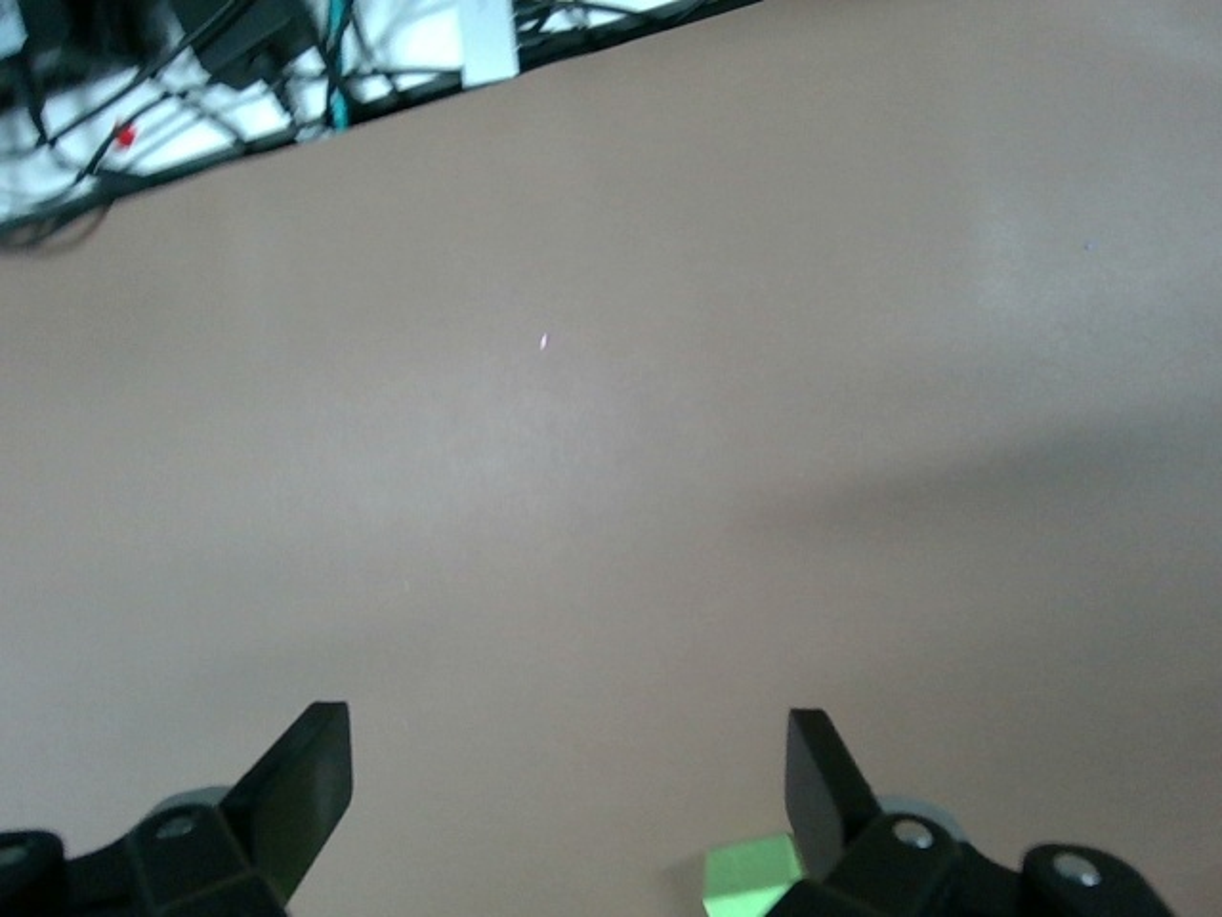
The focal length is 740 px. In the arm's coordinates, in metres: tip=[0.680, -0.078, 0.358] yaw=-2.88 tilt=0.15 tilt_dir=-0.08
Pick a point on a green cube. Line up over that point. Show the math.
Green cube: at (749, 877)
Where the gripper would land: (677, 536)
Error right in the image ≈ 0.047 m
Error up in the image ≈ -0.224 m
Image right, in the arm's axes = (cos(yaw), sin(yaw)) = (cos(-2.88), sin(-2.88)) = (-0.966, -0.259)
Image up, in the arm's axes = (-sin(yaw), cos(yaw)) = (0.259, -0.966)
Move = error right * image right + error up * image up = 0.047 * (-0.966, -0.259) + (-0.224) * (0.259, -0.966) = (-0.103, 0.204) m
Target = tip + move = (0.680, -0.078) + (-0.103, 0.204) = (0.577, 0.126) m
Distance to move = sqrt((-0.103)^2 + 0.204^2) = 0.229 m
Lined up before the move (within 0.02 m)? 0.229 >= 0.02, so no
